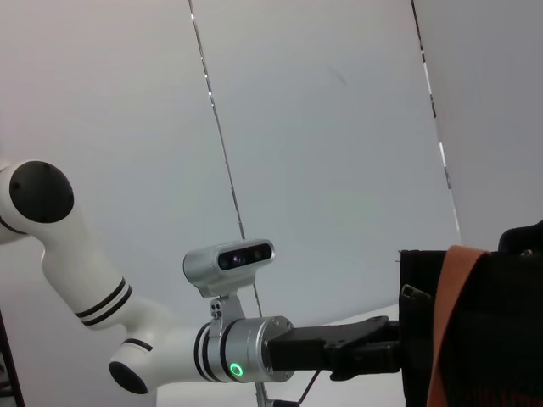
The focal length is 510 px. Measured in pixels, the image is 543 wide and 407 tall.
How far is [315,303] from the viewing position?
923mm

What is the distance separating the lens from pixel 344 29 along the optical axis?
938mm

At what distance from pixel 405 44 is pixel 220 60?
35.0 centimetres

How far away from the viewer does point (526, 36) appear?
74.0 cm

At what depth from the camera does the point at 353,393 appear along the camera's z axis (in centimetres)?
62.4

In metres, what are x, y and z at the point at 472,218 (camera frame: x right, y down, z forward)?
(0.355, 0.025, 0.942)

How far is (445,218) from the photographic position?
978 millimetres

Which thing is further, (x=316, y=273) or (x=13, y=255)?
(x=316, y=273)

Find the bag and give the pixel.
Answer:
[500, 340]

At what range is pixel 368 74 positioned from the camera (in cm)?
94.7

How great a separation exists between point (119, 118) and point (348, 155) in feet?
1.320

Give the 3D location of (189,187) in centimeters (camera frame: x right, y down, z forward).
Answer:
(-14.9, -2.9, 87.1)

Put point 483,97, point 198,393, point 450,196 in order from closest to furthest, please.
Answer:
point 198,393 → point 483,97 → point 450,196

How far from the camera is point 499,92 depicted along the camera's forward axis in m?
0.813

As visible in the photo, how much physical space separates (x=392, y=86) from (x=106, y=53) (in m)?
0.505

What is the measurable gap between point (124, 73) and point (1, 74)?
0.605 ft

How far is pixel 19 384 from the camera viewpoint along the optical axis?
0.803m

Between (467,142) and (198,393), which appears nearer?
(198,393)
